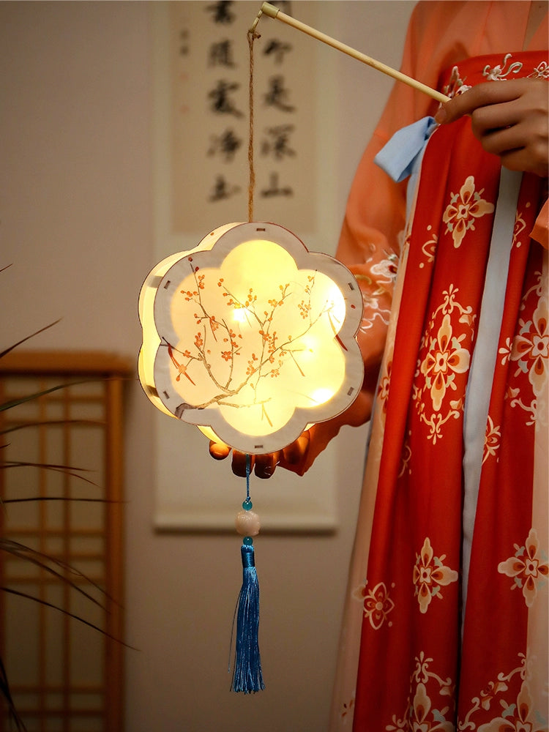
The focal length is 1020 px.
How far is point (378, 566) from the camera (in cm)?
83.7
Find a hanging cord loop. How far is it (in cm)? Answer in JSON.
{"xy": [250, 140], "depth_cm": 87.5}
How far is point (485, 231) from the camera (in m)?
0.84
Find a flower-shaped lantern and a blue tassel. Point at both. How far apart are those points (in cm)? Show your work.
Flower-shaped lantern: pixel (251, 337), depth: about 84.1 cm
Blue tassel: pixel (248, 627), depth: about 85.1 cm
Offset in the image plane: about 24.3 cm
Depth offset = 85.1 - 84.1 = 1.0 cm
Straight-line distance = sqrt(offset in the image plane^2 + depth offset^2) = sqrt(24.3^2 + 1.0^2) = 24.3 cm
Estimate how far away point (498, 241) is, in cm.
83.3
